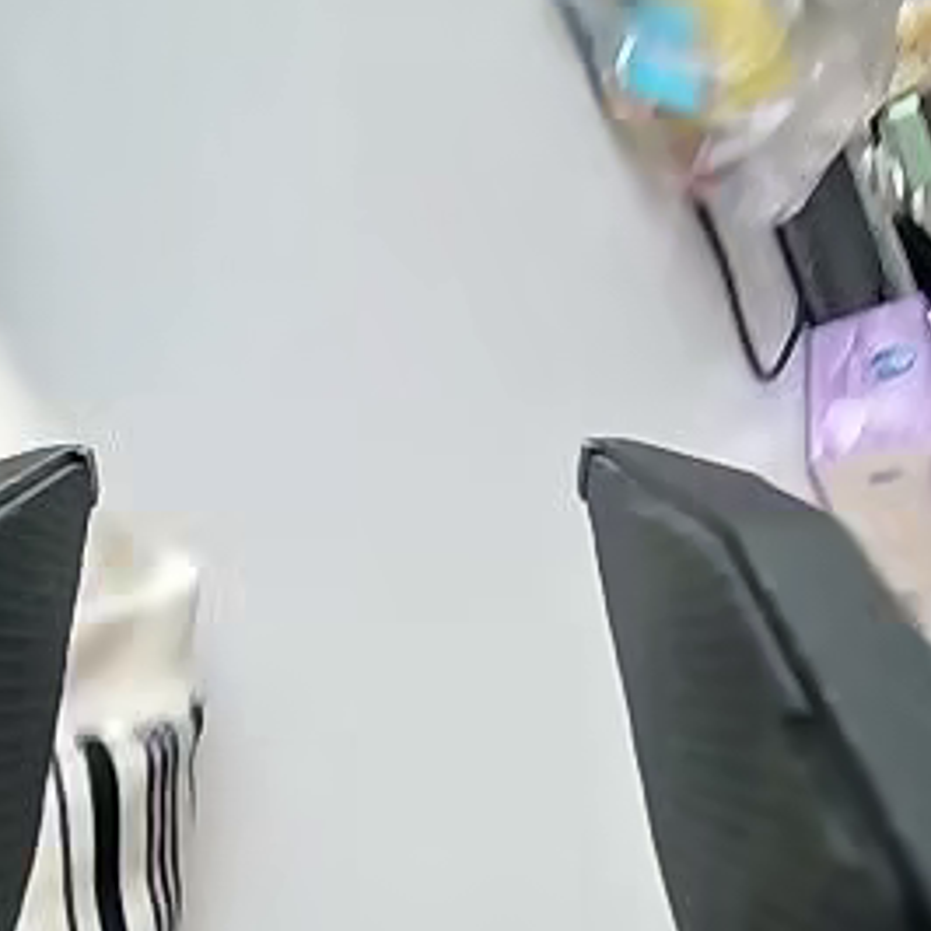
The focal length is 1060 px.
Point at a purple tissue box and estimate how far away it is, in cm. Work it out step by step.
Pixel: (890, 456)
Opposite edges: (856, 316), (926, 590)
Size in pixels = √((926 − 856)² + (590 − 316)²) = 283 px
Real size ≈ 14.9 cm
Depth = focal length × real size / size in pixels = 1060 × 14.9 / 283 = 55.8 cm
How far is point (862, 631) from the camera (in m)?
0.064
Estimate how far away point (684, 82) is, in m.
0.411
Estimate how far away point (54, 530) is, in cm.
9.4
